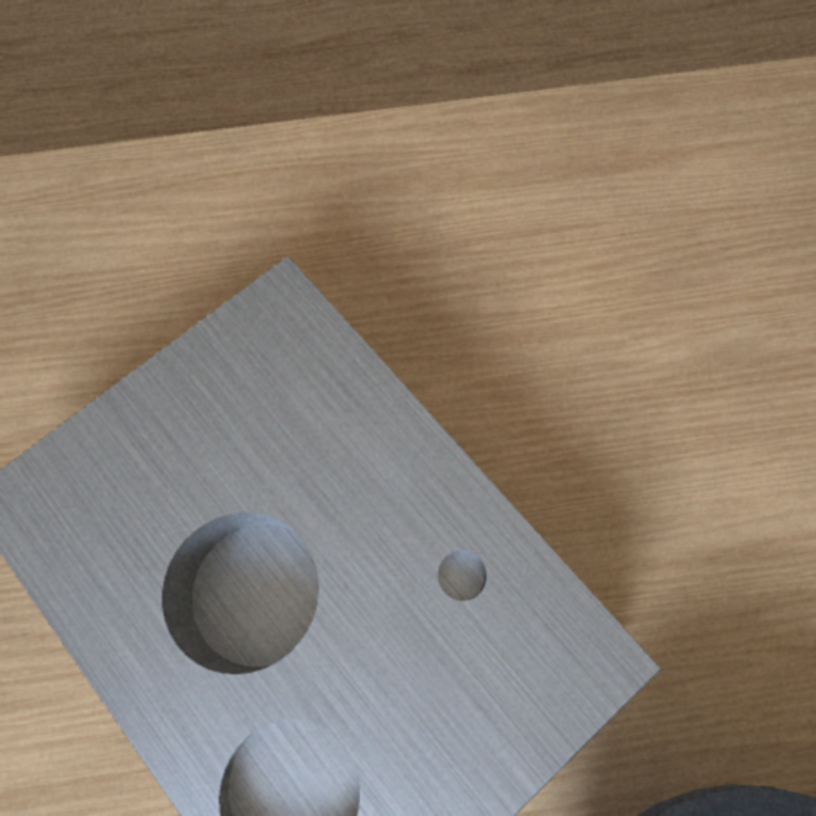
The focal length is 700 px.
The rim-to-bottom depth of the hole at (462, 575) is 1 centimeter.
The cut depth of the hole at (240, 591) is 3 centimeters.
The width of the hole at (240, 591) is 5 centimeters.
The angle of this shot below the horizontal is 74°.
